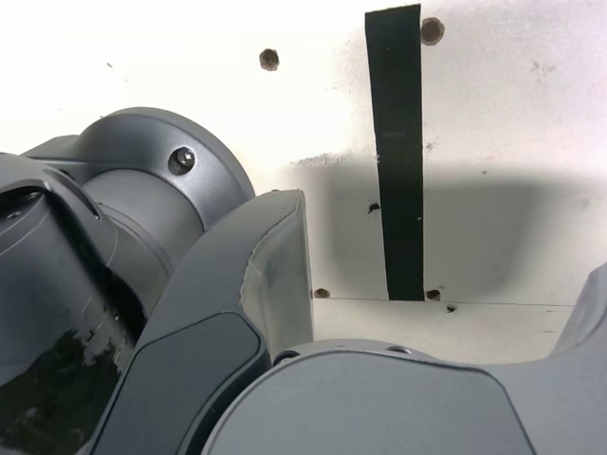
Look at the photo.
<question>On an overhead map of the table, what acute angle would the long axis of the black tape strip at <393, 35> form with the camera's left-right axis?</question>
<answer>Approx. 79 degrees.</answer>
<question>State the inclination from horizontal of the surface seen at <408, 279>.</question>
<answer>Approx. 0 degrees.</answer>
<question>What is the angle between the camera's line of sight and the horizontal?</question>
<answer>Approx. 53 degrees.</answer>
